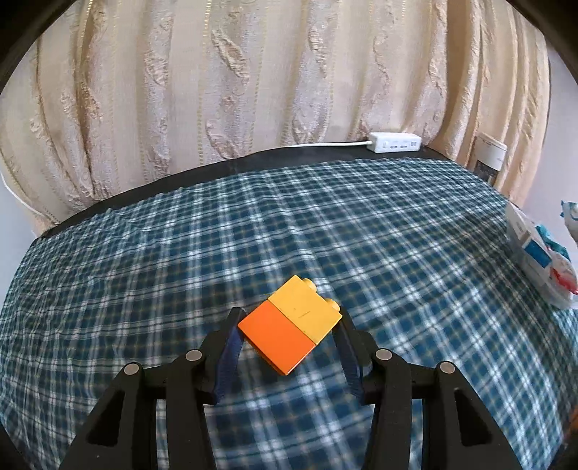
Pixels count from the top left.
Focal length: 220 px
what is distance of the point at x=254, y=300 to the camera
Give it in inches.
7 in.
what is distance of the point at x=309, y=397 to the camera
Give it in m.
0.13 m.
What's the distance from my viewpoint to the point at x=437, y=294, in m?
0.18 m.
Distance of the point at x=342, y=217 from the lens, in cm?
27 cm.
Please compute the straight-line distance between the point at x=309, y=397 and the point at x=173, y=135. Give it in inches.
17 in.
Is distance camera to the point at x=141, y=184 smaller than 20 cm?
No.
